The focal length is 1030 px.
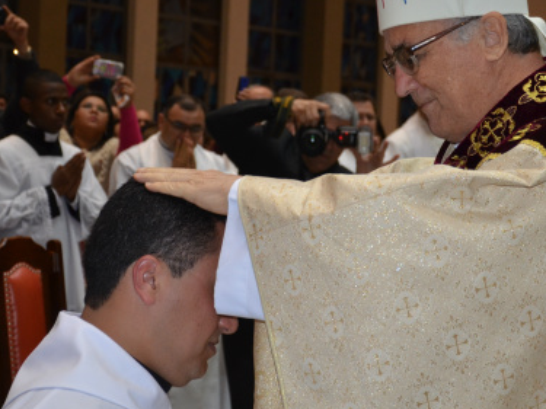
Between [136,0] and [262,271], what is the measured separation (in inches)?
377

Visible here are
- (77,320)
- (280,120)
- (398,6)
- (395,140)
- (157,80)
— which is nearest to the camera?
(77,320)

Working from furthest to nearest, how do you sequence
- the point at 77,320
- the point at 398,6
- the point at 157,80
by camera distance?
1. the point at 157,80
2. the point at 398,6
3. the point at 77,320

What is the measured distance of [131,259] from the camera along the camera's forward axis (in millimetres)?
1596

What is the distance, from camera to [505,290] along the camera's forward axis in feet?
5.39

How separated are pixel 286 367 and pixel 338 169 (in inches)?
104

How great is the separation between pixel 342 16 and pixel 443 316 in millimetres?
11250

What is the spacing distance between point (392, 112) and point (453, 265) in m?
11.6

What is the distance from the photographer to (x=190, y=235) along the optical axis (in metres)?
1.65

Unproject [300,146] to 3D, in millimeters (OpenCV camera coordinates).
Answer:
(109, -229, 4069)

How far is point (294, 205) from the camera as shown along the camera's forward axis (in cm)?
167

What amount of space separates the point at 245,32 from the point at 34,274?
8.98 metres

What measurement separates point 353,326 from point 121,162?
3.71m

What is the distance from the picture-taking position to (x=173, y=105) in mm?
5333

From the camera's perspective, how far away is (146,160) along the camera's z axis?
520cm

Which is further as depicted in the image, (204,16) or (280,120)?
(204,16)

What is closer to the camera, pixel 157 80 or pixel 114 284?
pixel 114 284

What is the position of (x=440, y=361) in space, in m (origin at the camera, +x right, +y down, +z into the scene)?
(0.26, 0.25, 1.63)

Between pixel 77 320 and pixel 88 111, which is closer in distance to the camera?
pixel 77 320

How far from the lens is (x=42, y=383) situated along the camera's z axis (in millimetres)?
1417

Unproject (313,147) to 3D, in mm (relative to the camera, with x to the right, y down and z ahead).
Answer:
(160, -222, 4047)

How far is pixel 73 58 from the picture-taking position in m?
10.7

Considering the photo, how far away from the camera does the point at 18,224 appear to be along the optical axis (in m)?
4.47
